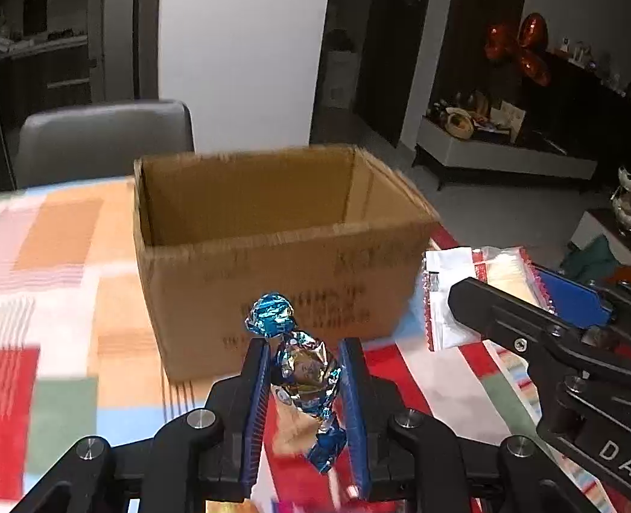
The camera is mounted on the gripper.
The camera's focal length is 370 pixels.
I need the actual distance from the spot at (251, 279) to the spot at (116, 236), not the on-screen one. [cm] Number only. 30.6
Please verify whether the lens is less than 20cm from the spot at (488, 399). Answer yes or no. No
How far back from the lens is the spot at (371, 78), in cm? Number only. 307.8
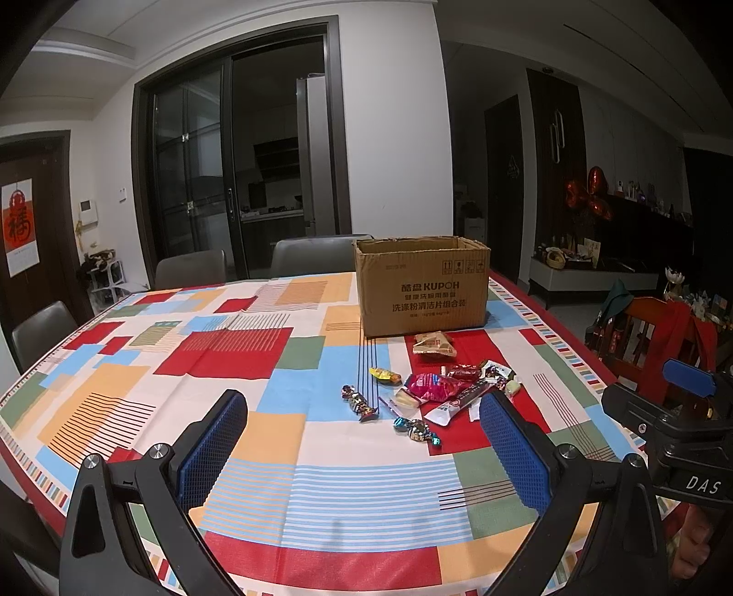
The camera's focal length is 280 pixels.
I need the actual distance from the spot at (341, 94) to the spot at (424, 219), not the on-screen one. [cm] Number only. 88.7
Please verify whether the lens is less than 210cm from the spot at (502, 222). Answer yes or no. No
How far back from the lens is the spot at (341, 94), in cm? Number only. 123.2
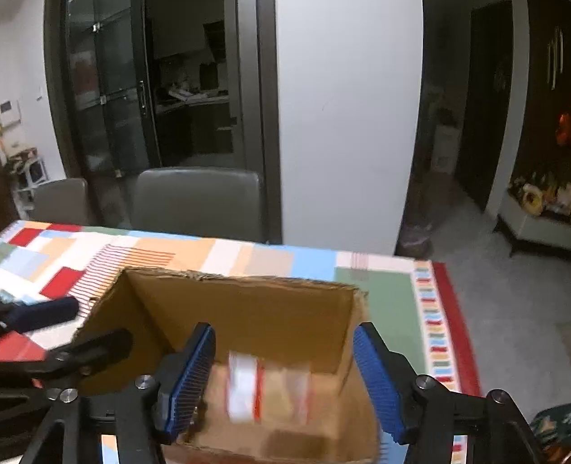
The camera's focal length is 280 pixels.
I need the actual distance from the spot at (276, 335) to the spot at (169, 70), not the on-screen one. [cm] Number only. 401.2
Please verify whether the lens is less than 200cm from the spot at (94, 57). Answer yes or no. Yes
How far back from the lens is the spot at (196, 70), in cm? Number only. 319.7
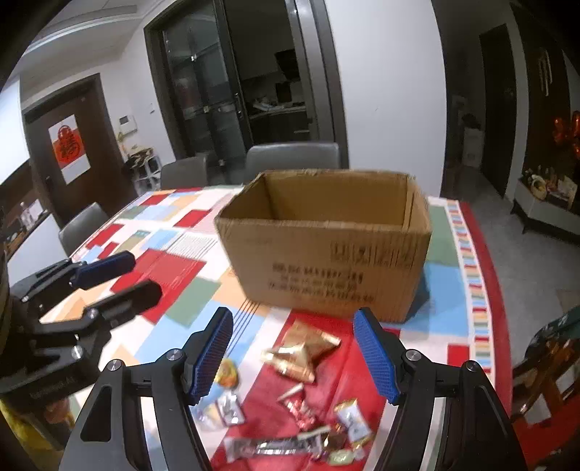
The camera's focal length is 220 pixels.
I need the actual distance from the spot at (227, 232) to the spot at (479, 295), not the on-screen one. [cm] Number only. 38.2
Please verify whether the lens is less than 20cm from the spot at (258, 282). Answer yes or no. No
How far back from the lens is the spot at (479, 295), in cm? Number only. 25.7
